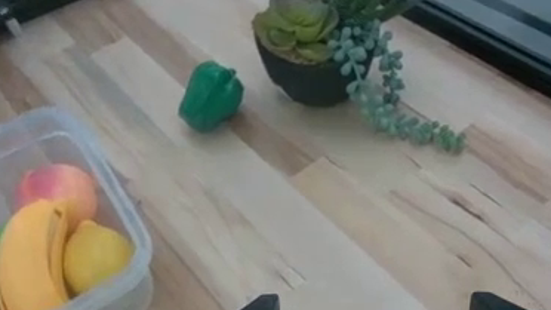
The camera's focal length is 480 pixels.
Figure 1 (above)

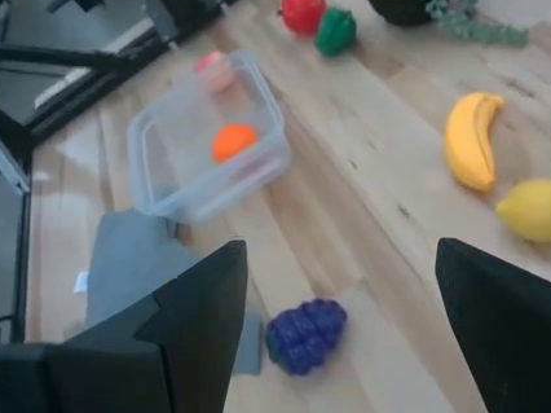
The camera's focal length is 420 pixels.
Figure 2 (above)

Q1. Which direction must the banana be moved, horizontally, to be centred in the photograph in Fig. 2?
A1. left

